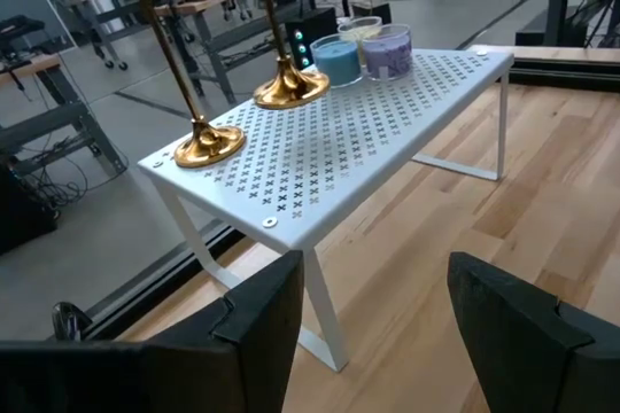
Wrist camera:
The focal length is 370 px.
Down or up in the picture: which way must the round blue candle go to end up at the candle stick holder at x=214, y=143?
Down.
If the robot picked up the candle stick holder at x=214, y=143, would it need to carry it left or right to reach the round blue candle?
Right.
